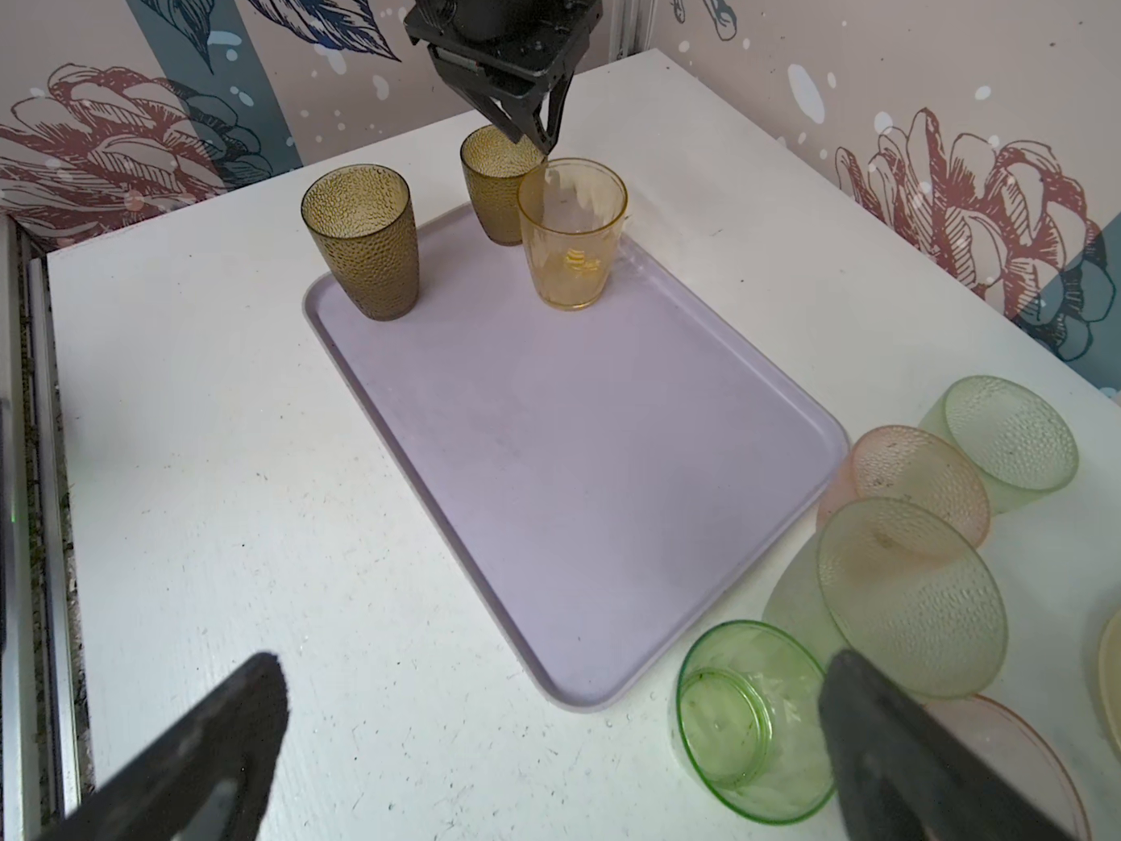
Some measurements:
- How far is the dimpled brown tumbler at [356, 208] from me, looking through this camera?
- 436 mm.
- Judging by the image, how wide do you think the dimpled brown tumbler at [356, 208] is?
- 68 mm.
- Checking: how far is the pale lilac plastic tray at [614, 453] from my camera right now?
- 393 mm.
